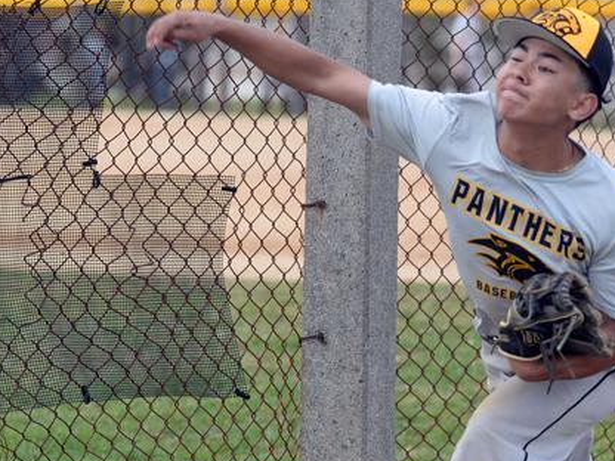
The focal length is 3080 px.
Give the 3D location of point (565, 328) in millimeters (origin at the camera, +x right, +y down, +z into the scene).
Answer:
(617, 235, 7349)

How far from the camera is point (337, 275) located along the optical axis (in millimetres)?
9378

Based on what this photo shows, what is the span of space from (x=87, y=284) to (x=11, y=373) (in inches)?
15.4

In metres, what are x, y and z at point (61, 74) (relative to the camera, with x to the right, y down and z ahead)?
(-0.67, -0.42, 8.39)

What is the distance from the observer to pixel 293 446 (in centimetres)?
1035

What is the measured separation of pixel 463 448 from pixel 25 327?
4.44 feet

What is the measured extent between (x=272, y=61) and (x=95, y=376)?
4.83 ft

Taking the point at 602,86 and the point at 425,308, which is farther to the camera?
the point at 425,308

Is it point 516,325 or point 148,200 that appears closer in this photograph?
point 516,325

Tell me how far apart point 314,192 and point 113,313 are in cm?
97

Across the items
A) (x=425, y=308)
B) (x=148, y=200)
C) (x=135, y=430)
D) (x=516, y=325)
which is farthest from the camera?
(x=425, y=308)

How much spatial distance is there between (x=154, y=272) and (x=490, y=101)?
139 cm

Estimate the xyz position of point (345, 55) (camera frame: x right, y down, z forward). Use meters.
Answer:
(0.11, -0.53, 9.34)

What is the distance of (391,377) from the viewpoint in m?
9.59

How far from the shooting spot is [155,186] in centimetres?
891

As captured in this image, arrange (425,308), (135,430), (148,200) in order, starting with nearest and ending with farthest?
(148,200), (135,430), (425,308)

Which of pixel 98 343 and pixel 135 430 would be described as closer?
pixel 98 343

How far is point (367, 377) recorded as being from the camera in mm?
9424

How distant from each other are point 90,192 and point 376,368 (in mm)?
1282

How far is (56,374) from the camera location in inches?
338

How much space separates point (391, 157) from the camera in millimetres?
9409

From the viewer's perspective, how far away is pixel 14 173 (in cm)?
838

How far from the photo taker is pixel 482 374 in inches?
622
